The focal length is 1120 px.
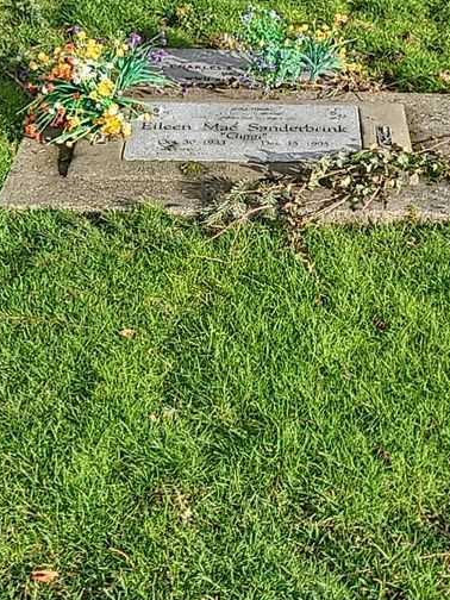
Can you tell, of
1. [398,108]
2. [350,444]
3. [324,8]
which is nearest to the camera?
[350,444]

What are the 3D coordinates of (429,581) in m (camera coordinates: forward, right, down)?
(2.79, 0.50, 0.69)

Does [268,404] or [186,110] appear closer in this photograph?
[268,404]

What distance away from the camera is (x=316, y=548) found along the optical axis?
2.89 m

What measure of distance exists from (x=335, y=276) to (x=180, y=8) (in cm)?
239

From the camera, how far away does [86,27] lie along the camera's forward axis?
5.47 metres

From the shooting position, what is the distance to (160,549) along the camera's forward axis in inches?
114

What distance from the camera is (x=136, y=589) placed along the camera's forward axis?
2.80m

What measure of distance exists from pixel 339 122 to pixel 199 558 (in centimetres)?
221

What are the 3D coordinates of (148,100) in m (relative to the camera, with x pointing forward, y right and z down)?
(4.75, -0.33, -0.86)

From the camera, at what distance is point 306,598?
2775mm

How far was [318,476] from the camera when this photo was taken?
3071 millimetres

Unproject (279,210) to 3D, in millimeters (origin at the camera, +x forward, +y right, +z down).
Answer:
(4054, 198, -328)

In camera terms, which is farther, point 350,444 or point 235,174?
point 235,174

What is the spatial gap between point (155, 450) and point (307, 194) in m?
1.36

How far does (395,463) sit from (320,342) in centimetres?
55

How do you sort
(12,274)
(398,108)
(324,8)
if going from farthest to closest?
(324,8) > (398,108) > (12,274)

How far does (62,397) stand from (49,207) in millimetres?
1046

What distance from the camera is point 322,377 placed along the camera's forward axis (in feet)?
11.1

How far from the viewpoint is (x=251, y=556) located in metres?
2.87

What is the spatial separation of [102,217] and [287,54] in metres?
1.23

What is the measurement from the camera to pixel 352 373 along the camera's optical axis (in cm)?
340
